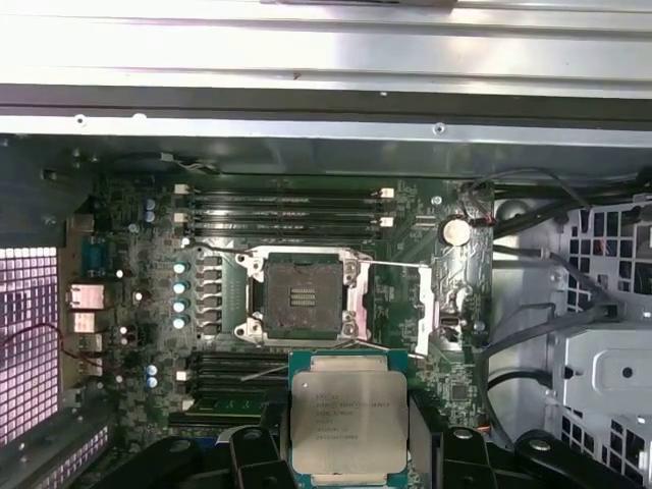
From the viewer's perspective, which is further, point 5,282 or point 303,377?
point 5,282

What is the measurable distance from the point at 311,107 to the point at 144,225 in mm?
205

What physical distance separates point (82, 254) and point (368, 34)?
28.1 centimetres

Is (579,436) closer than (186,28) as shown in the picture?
Yes

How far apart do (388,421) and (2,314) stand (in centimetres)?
21.9

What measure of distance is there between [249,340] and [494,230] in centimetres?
21.0

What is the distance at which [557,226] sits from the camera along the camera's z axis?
323 mm

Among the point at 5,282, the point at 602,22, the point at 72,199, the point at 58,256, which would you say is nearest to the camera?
the point at 5,282

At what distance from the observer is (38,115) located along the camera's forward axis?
154 millimetres

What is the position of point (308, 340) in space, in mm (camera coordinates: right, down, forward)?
(-13, 69, 306)

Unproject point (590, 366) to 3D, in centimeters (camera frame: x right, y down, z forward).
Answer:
(15.0, 6.6, 22.7)

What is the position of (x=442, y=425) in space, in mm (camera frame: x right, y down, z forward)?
(34, 52, 118)

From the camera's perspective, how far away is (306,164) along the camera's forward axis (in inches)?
10.60

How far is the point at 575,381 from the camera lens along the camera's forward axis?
0.745 ft

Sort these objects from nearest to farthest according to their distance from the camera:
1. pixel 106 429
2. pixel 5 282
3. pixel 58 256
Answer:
pixel 5 282
pixel 58 256
pixel 106 429

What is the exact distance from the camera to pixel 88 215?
0.923 feet

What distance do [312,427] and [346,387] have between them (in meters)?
0.019

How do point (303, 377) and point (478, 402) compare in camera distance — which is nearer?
point (303, 377)

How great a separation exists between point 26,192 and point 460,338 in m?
0.295

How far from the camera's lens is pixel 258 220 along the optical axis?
0.999 feet

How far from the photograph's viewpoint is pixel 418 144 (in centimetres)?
16.2

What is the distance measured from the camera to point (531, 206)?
1.056 feet

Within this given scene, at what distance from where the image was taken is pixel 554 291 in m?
0.322
